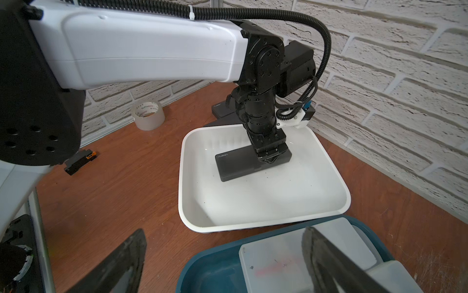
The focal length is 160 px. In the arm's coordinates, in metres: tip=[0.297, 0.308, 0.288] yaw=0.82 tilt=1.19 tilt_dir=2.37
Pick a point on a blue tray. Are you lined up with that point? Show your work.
Blue tray: pixel (210, 268)
Going straight down, the gripper lands at: (220, 281)
Error right in the image ~ -0.019 m
Error up in the image ~ 0.017 m
Image right, in the arm's axes = (cos(yaw), sin(yaw)) = (cos(0.82), sin(0.82)) = (0.682, 0.731)
Image up, in the arm's axes = (-sin(yaw), cos(yaw)) = (-0.731, 0.682)
Move = error right * image right + error up * image up = -0.019 * (0.682, 0.731) + 0.017 * (-0.731, 0.682) = (-0.025, -0.002) m
New position = tip + move = (0.297, 0.308) + (-0.025, -0.002) = (0.272, 0.306) m
Length of the move = sqrt((-0.025)**2 + (-0.002)**2) = 0.025 m
Lined up (within 0.02 m)? 0.025 >= 0.02, so no
